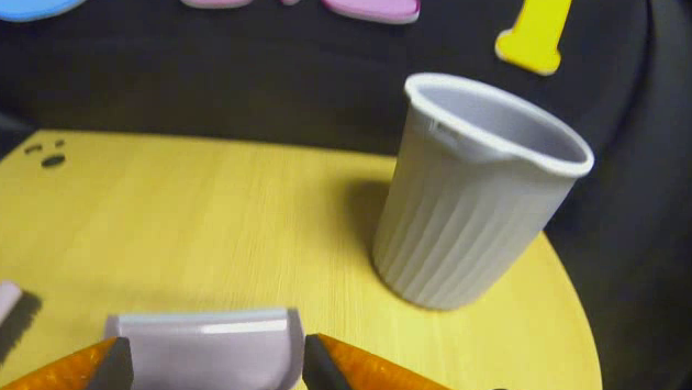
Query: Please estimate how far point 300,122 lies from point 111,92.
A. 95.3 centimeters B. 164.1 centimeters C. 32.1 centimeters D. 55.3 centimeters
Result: C
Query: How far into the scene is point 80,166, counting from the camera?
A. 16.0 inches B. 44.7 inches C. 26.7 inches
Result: A
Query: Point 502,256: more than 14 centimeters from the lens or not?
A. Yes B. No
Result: A
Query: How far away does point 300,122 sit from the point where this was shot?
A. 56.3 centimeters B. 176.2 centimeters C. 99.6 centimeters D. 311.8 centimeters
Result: A
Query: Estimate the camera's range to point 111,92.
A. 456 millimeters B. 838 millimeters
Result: A
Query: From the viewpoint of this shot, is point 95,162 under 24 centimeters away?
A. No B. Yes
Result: A
